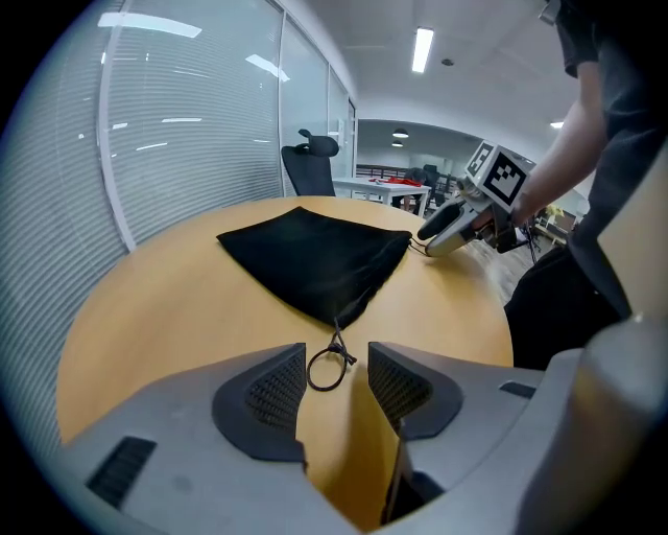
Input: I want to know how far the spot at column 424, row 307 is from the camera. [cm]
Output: Relative to the camera, the spot at column 424, row 307 sits at a depth of 15.4 centimetres.
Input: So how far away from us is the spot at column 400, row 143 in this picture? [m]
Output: The spot at column 400, row 143 is at a depth of 3.652 metres.
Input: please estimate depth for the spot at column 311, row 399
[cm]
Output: From where the picture was taken, the spot at column 311, row 399 is about 9.3 centimetres away.
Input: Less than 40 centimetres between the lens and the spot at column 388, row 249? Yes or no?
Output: yes
